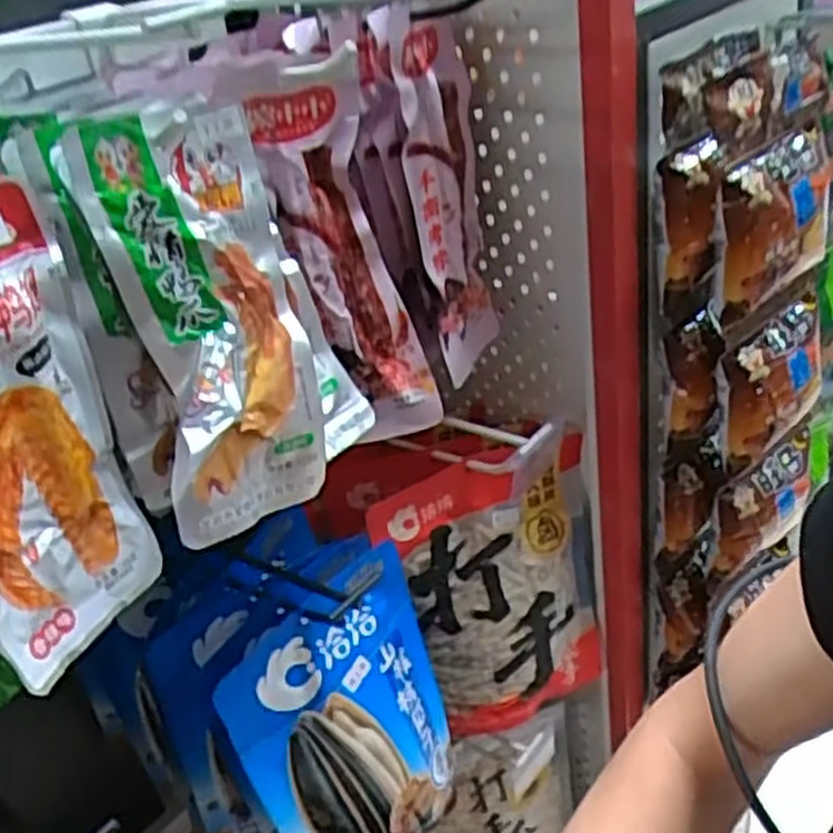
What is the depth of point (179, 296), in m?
0.39
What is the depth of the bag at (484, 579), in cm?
71.1
